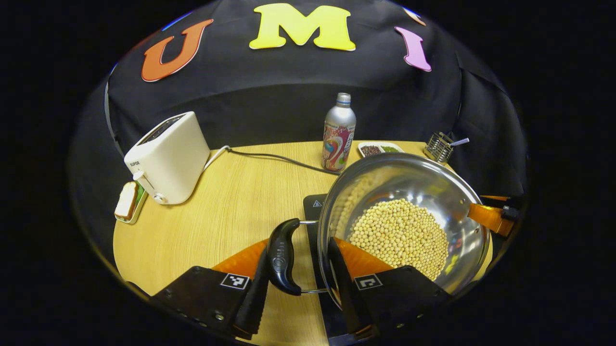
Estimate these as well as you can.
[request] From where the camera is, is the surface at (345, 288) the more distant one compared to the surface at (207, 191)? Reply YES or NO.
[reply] NO
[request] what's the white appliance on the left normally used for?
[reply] toasting bread
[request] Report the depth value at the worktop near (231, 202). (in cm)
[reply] 26.8
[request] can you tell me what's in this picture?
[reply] a gripper is holding the black handle of a metal pan full of pale round beans or chickpeas on a light wooden table, with a white toaster, a bottle and some small items around it and colourful letters on a black cloth behind.
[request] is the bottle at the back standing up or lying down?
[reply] it's standing upright.
